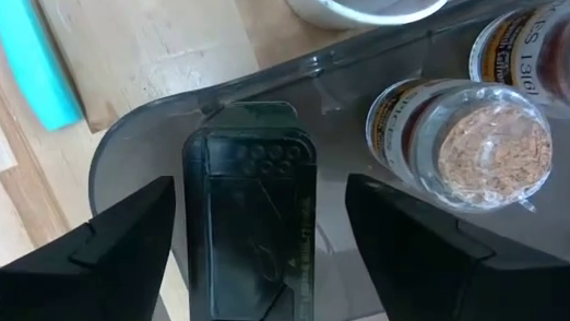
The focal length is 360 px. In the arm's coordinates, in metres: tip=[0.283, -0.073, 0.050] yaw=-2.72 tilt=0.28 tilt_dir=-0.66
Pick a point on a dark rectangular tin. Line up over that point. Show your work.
Dark rectangular tin: at (248, 226)
Going straight down, the gripper lands at: (269, 194)
Offset right in the image ~ -0.004 m
Offset up in the image ~ 0.000 m
Image right, in the arm's axes = (cos(yaw), sin(yaw)) = (cos(-2.72), sin(-2.72)) = (-0.912, -0.409)
Image up, in the arm's axes = (-sin(yaw), cos(yaw)) = (0.409, -0.912)
Move = offset right * image right + offset up * image up = -0.004 * (-0.912, -0.409) + 0.000 * (0.409, -0.912) = (0.004, 0.002) m
New position = tip + move = (0.283, -0.073) + (0.004, 0.002) = (0.287, -0.071) m
Length of the move = sqrt(0.004**2 + 0.002**2) = 0.004 m
Lined up to begin with (within 0.02 m)? 0.004 < 0.02, so yes
